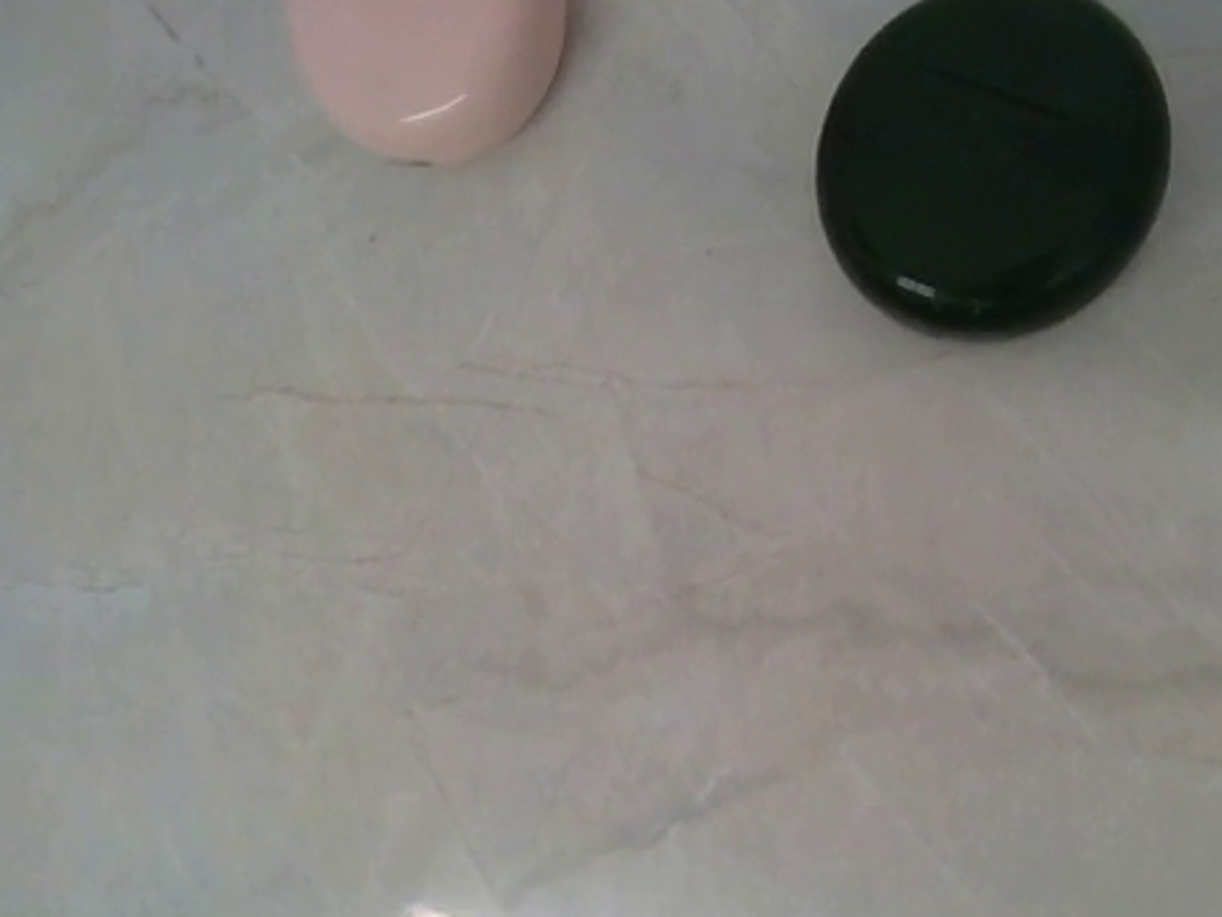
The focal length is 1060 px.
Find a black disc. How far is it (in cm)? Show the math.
Location: (996, 146)
Opposite edges: (818, 156), (1169, 156)
Size in pixels = 1169 - 818 = 351 px
Physical size ~ 4.8 cm
Depth = focal length * physical size / size in pixels = 1060 * 4.8 / 351 = 14.5 cm
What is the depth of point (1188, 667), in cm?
16.2
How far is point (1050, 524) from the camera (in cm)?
16.6
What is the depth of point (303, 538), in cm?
20.9
